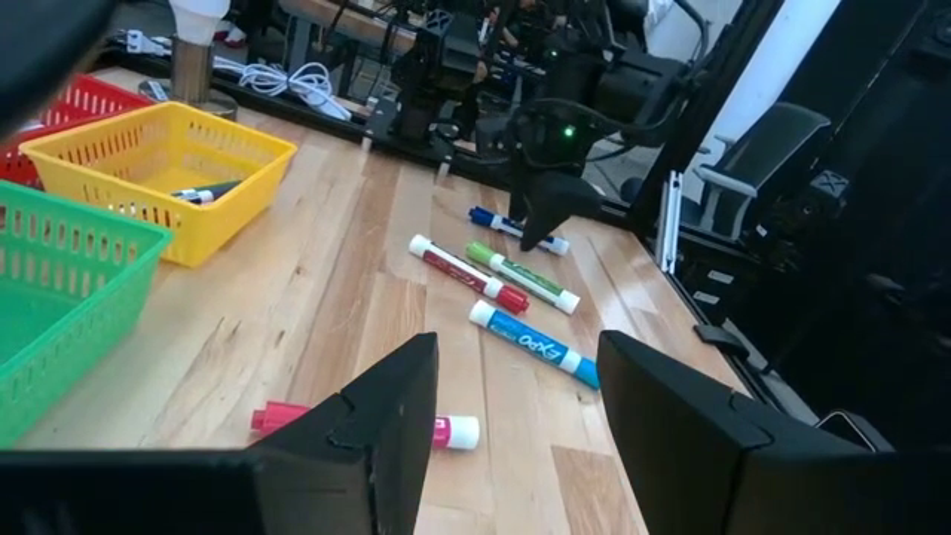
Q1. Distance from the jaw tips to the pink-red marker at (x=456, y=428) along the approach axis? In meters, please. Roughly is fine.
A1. 0.14 meters

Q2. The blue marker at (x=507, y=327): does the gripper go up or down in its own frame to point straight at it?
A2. down

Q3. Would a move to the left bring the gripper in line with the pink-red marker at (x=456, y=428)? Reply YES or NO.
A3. YES

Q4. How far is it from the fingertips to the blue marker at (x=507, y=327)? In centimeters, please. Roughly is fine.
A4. 27 centimeters

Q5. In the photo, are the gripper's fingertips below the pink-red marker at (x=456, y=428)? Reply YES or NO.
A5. NO

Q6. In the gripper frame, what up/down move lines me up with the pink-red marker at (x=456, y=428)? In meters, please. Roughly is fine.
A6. 0.13 meters down

